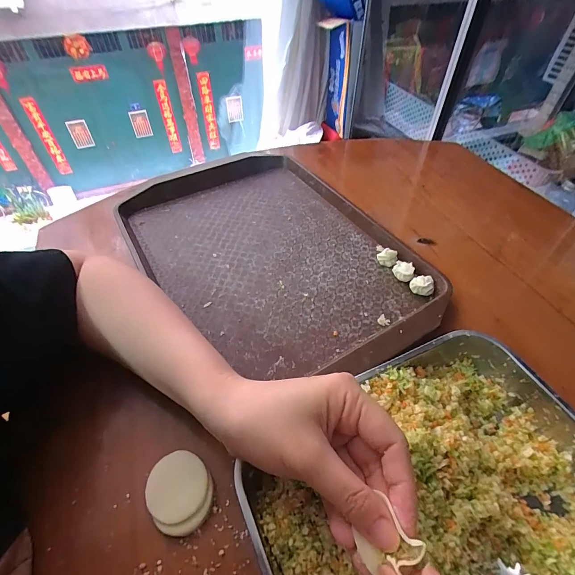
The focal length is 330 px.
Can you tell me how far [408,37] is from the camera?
1.018 meters

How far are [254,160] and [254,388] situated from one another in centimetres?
45.5

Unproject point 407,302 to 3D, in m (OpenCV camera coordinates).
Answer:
(0.139, 0.017, 0.381)

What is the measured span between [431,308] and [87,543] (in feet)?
1.166

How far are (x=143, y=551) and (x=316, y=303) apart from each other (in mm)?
260

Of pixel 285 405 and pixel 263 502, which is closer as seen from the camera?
pixel 285 405

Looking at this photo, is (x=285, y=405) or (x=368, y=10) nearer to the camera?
(x=285, y=405)

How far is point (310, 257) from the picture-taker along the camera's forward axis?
0.427m

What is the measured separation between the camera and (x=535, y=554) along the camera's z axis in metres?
0.217

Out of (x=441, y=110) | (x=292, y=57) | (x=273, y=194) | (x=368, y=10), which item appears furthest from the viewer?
(x=292, y=57)

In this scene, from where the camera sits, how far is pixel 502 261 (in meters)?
0.430

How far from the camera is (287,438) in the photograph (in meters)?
0.186

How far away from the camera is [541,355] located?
347 millimetres

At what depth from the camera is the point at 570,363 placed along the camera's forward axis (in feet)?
1.124

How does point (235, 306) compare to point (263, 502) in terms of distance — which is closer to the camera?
point (263, 502)

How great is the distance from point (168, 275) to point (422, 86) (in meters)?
1.139

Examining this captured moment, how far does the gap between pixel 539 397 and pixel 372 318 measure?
15.8 cm

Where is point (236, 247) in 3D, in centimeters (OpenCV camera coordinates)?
(-6.8, -5.4, 44.0)

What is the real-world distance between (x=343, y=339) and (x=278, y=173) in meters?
0.355

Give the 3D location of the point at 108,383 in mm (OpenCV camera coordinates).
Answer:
(-157, 84, 288)

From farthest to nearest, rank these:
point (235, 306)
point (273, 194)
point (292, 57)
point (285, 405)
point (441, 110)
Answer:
point (292, 57) → point (441, 110) → point (273, 194) → point (235, 306) → point (285, 405)

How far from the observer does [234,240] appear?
0.450 m

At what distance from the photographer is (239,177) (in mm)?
569
